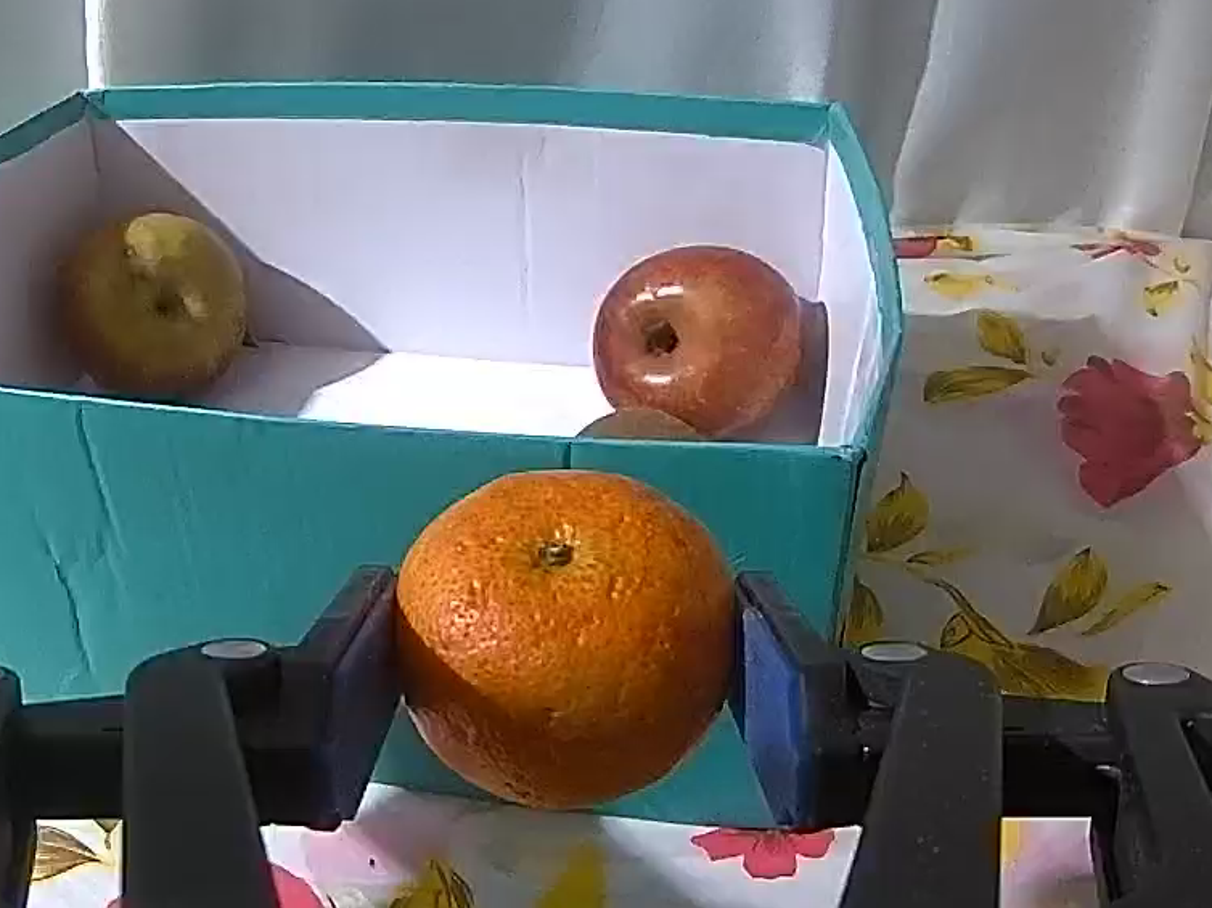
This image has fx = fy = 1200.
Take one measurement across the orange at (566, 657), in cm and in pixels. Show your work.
True size ~ 3.7 cm
Edges: (566, 471), (566, 807)
Size in the image = 807 - 471 = 336 px
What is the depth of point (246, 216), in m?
0.441
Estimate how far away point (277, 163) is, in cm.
42.8
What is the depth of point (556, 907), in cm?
24.3
